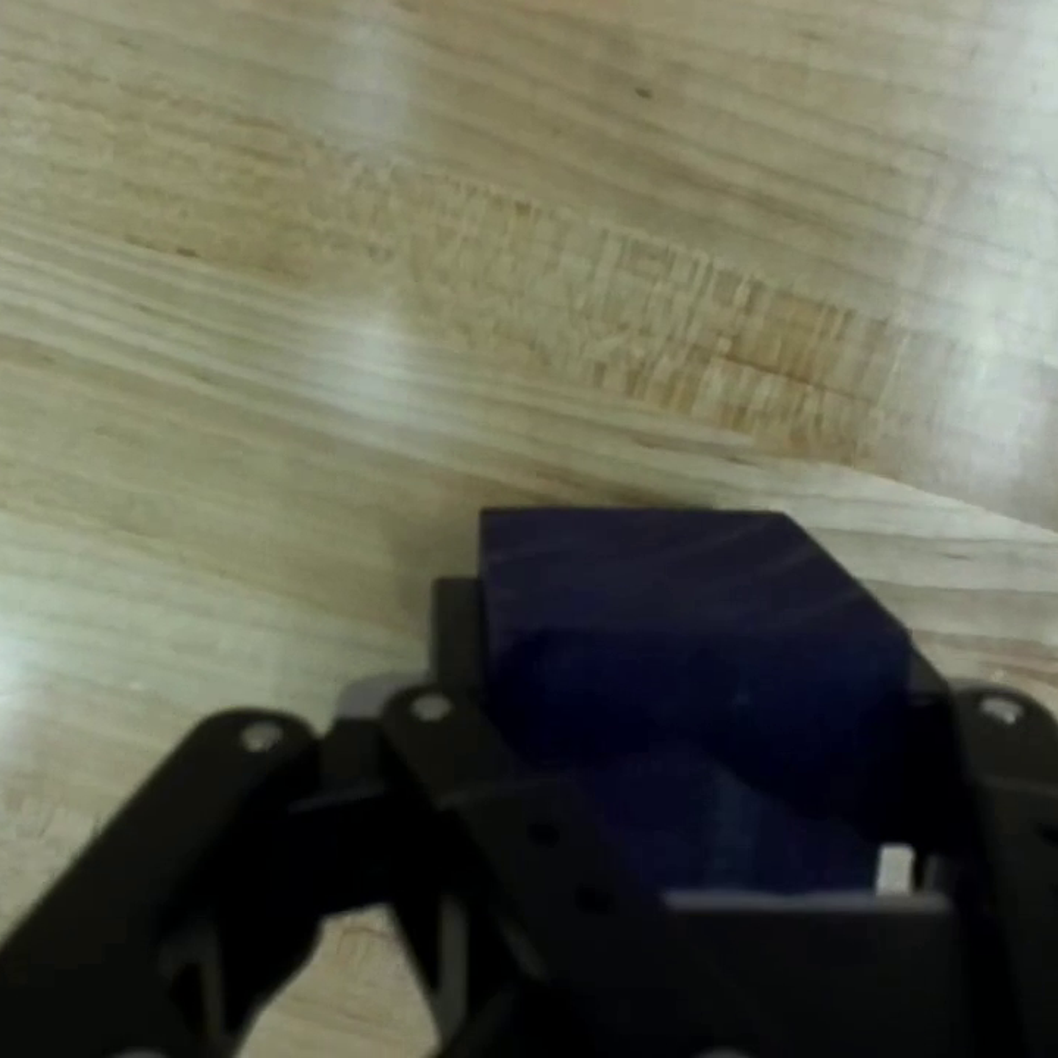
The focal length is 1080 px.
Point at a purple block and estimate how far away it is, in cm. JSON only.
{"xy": [689, 617], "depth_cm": 13.3}
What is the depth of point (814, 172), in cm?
17.1
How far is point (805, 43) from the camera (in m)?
0.166
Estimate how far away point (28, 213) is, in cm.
17.6
